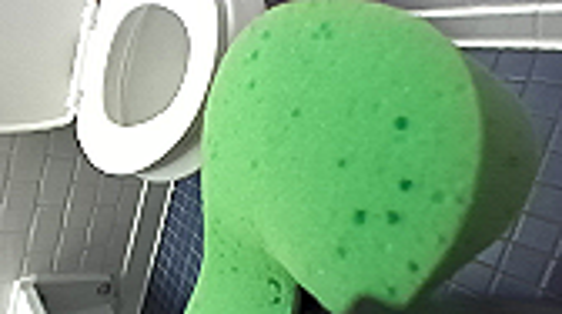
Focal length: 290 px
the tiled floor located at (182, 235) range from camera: 108.2 centimetres
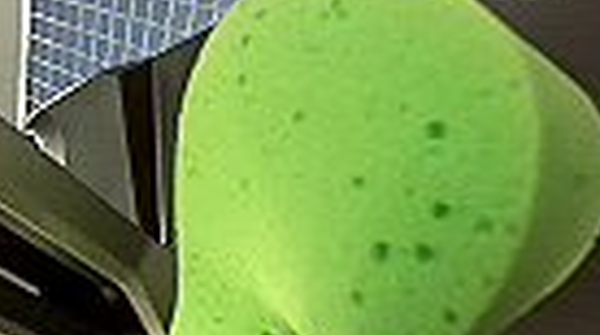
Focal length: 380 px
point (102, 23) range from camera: 78.0 centimetres
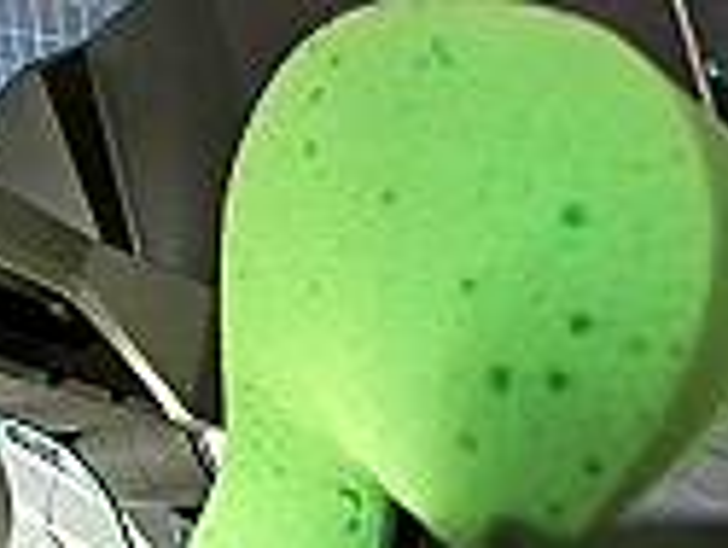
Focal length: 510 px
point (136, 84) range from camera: 42.4 centimetres
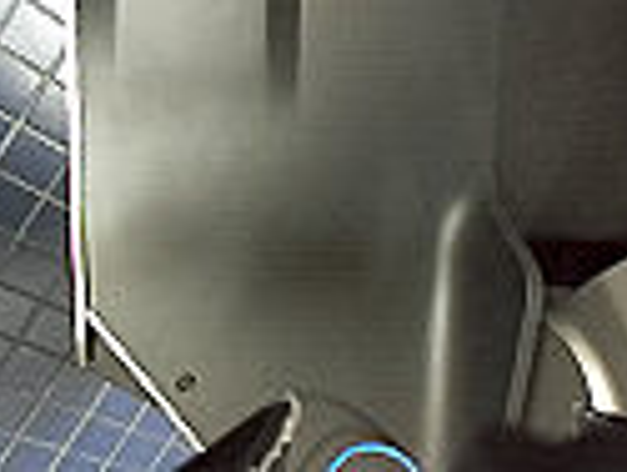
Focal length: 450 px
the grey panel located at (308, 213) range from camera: 24.3 centimetres
